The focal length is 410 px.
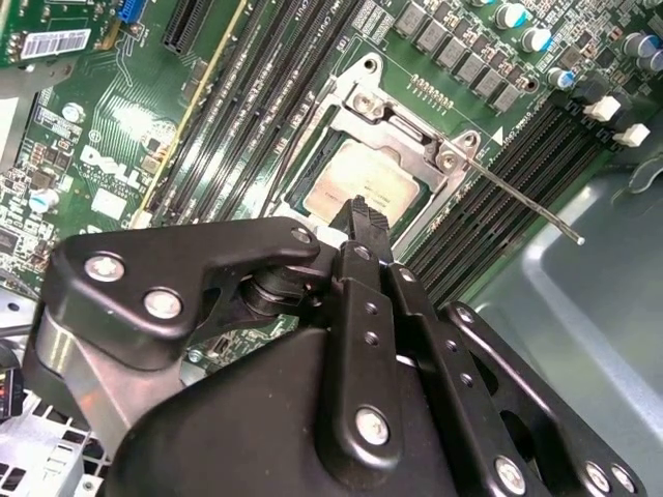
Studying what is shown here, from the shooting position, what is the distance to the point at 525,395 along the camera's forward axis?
0.336ft

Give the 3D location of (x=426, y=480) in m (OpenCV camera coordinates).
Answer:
(0.016, 0.039, 0.067)

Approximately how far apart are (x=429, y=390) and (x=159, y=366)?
0.054 meters

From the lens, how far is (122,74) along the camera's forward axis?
0.162 m

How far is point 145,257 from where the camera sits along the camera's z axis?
78 mm

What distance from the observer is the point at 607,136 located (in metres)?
0.170

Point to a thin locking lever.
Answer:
(525, 202)

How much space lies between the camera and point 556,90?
172 millimetres

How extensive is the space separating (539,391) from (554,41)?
0.458ft

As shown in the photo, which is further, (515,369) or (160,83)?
(160,83)

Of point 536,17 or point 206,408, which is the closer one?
point 206,408

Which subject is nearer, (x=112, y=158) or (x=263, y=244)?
(x=263, y=244)

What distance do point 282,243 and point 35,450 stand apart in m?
0.214

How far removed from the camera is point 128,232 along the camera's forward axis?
8.1 cm

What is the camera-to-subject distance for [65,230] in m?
0.195

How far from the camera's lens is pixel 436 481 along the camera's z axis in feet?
0.224

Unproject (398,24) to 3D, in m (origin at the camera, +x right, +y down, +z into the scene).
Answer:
(0.026, -0.083, 0.153)

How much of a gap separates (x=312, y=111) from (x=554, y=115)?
0.104 m
